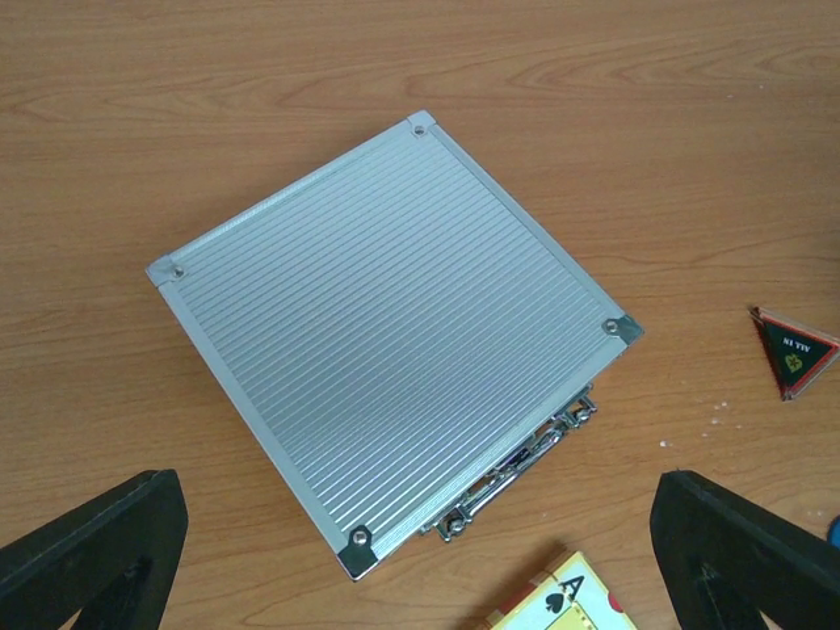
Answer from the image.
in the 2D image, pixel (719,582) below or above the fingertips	below
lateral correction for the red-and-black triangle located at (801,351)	right
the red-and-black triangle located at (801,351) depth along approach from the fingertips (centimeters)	24.9
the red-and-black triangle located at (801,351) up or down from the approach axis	down
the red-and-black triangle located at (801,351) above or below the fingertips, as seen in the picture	above
